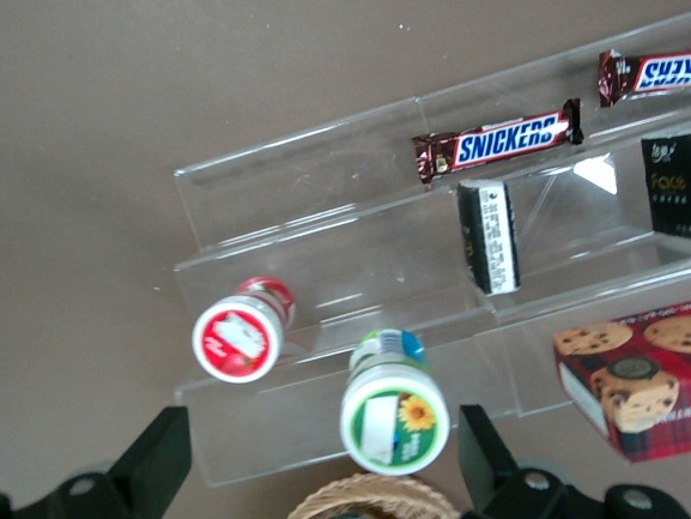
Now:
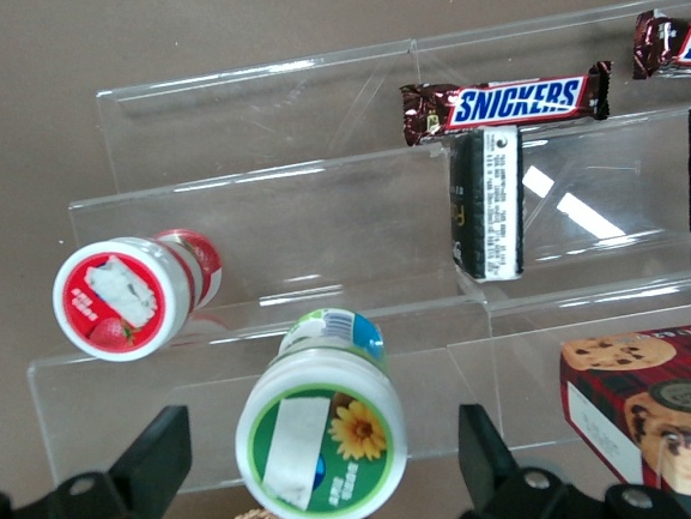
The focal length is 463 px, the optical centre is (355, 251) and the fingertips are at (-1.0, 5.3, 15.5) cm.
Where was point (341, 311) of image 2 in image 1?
[391, 330]
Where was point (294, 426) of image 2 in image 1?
[376, 415]
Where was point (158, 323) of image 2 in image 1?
[267, 353]
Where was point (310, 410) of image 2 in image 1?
[385, 404]
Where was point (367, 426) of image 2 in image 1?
[421, 409]
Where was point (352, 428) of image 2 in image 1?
[412, 412]
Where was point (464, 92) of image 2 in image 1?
[463, 139]
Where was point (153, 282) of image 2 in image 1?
[261, 326]
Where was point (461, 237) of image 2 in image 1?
[472, 263]
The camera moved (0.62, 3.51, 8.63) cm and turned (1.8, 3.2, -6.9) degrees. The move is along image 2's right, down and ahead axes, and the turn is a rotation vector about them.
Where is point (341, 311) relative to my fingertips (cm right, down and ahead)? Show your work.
Match in image 1: (391, 330)
Lens distortion: small
Without the rotation = (391, 330) rotated by (-1.8, -3.2, 6.9) degrees = (355, 347)
Disparity in y = 347 - 311 = 36 px
Pixels from centre = 347 - 251 = 96 px
Depth = (focal length * move down - pixels from centre * move ahead) / disparity = (463 * 3.51 - 96 * 8.63) / 36 = (1625.13 - 828.48) / 36 = 796.65 / 36 = 22.1 cm
Right of the camera = (x - centre x) * depth / focal length = (341 - 355) * 22.1 / 463 = -0.7 cm
Down from the camera = (y - centre y) * depth / focal length = (311 - 251) * 22.1 / 463 = 2.9 cm
Offset = (right, down, depth) - fingertips = (-0.7, 2.9, 22.1) - (-1.0, 5.3, 15.5) = (0.3, -2.4, 6.6) cm
Between the fingers? no
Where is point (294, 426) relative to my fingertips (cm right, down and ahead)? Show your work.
Match in image 1: (376, 415)
Lens distortion: small
Without the rotation = (376, 415) rotated by (-1.8, -3.2, 6.9) degrees = (329, 431)
Disparity in x = 329 - 294 = 35 px
Pixels from centre = 329 - 355 = -26 px
Depth = (focal length * move right - pixels from centre * move ahead) / disparity = (463 * 0.62 - (-26) * 8.63) / 35 = (287.06 - (-224.38)) / 35 = 511.44 / 35 = 14.6 cm
Right of the camera = (x - centre x) * depth / focal length = (294 - 355) * 14.6 / 463 = -1.9 cm
Down from the camera = (y - centre y) * depth / focal length = (426 - 251) * 14.6 / 463 = 5.5 cm
Offset = (right, down, depth) - fingertips = (-1.9, 5.5, 14.6) - (-1.0, 5.3, 15.5) = (-0.9, 0.2, -0.9) cm
Between the fingers? yes
